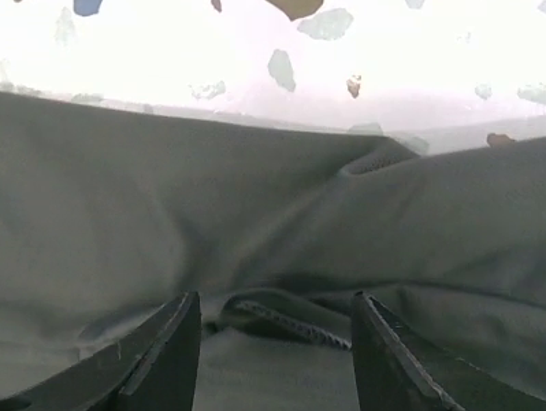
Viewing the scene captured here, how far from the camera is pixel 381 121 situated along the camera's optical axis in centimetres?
17.8

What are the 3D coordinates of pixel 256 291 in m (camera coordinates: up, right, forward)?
(-0.031, -0.006, 0.191)

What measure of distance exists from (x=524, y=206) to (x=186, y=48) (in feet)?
0.397

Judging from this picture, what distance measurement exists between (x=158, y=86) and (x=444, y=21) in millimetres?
97

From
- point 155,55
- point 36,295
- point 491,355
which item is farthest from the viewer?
point 36,295

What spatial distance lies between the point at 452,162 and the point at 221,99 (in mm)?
79

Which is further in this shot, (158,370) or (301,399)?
(301,399)

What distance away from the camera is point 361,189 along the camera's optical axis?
0.571 ft

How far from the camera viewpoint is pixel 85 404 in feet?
0.236

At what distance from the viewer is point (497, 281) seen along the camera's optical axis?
0.549 ft

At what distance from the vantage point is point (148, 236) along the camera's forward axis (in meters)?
0.201

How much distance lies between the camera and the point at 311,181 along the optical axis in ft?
0.604

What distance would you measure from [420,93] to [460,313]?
0.234 ft

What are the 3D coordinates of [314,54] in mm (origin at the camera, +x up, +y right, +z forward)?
(49, 13, 179)

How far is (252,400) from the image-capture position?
20.1 cm

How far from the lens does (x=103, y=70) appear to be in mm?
195

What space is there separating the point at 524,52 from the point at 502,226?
0.053m

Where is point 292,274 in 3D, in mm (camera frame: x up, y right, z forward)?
(-25, 7, 189)

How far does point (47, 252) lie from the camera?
213 mm

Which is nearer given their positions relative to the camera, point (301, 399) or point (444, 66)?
point (444, 66)

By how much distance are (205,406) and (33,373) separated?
7.8cm

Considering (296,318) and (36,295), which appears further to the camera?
(36,295)

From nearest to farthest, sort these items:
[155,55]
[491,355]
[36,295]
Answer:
[491,355], [155,55], [36,295]
